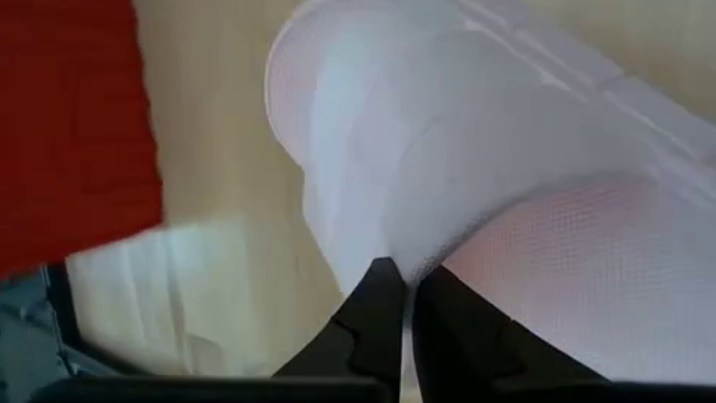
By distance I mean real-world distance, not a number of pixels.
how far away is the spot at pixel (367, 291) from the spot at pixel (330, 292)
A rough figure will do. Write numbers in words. twenty centimetres
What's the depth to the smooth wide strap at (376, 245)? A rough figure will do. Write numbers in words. eleven centimetres
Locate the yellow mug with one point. not in the image
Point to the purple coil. no purple coil in this image
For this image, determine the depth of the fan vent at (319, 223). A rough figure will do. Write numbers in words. not in frame
